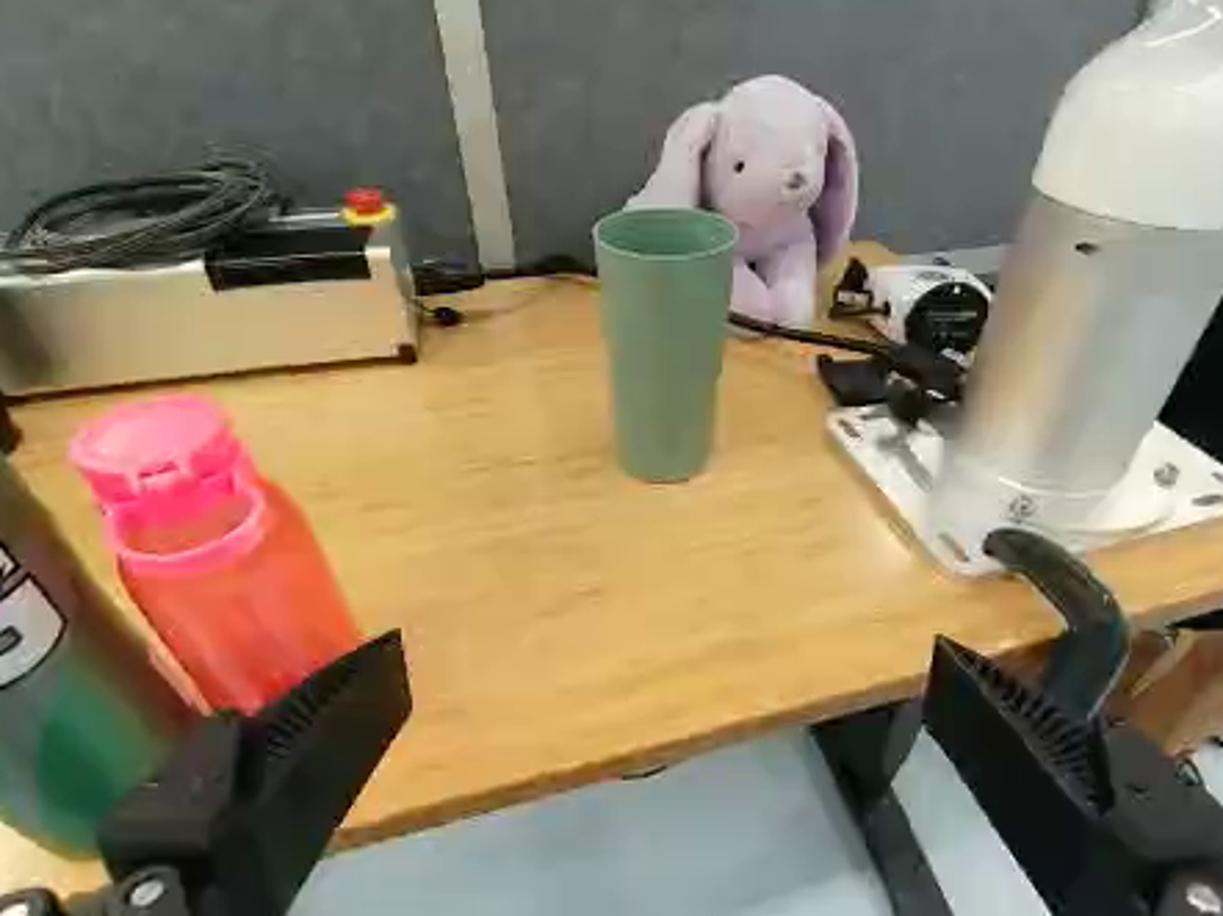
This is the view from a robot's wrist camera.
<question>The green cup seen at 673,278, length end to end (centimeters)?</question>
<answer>18.2 centimeters</answer>
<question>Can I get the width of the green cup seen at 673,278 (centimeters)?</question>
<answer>7.4 centimeters</answer>
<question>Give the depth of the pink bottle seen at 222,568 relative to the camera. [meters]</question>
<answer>0.249 meters</answer>
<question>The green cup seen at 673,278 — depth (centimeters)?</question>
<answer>37.6 centimeters</answer>
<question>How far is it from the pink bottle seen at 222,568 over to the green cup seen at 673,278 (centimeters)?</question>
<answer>26.2 centimeters</answer>
